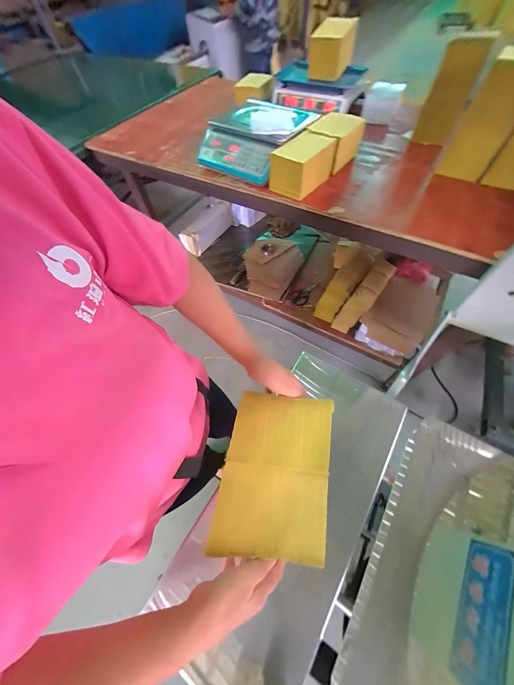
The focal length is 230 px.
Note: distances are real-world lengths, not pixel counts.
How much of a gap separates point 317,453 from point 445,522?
38.90 inches

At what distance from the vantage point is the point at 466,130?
2.411ft

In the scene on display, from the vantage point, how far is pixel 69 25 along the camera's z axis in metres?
1.555

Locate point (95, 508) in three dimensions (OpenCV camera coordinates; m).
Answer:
(-0.132, 0.136, 0.190)

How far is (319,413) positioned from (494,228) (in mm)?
700

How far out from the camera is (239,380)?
1.391m

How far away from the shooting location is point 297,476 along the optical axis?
1.168 feet

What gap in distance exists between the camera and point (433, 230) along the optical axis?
0.626 m

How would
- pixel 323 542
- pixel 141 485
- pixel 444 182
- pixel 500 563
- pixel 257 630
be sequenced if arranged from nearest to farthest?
pixel 141 485
pixel 323 542
pixel 257 630
pixel 500 563
pixel 444 182

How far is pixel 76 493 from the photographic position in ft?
0.563

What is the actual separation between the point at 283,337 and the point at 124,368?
1.340m

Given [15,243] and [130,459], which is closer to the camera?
[15,243]

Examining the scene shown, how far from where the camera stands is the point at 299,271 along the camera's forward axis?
1.335 meters

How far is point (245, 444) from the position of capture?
15.00 inches

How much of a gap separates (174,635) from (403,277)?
1145 mm

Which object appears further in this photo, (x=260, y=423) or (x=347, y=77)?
(x=347, y=77)

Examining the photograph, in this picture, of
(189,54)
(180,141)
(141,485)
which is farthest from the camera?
(189,54)

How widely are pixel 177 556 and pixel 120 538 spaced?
0.324 m

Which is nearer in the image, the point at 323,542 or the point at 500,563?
the point at 323,542

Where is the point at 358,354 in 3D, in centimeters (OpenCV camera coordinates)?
(53.4, 6.3, 122.4)

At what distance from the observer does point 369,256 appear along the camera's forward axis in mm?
1009

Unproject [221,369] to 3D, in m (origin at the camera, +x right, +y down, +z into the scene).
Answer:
(-0.211, 0.163, 1.395)

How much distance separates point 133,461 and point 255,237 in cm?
146.0
